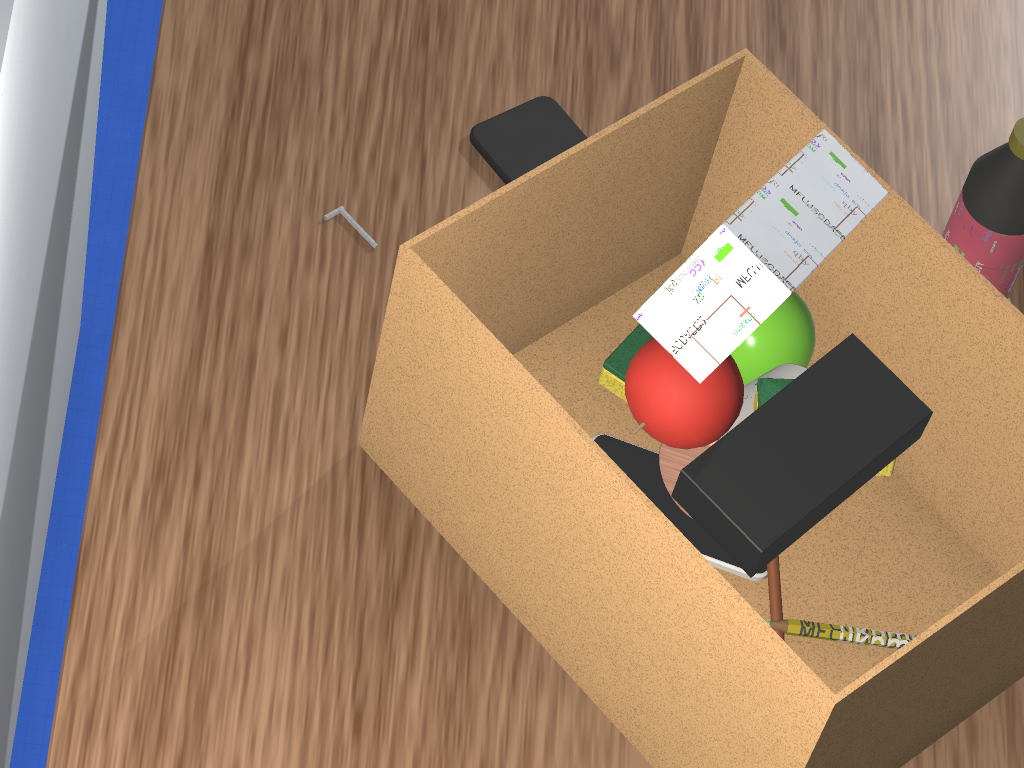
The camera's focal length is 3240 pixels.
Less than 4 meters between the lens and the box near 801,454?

Yep.

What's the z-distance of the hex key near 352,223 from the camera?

2.3 meters.

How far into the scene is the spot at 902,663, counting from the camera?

1.9 meters.

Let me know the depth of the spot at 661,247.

2.3 meters.

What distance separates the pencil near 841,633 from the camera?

2.1 meters.

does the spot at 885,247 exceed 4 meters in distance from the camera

Nope.

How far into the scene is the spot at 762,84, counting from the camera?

2.2 meters.

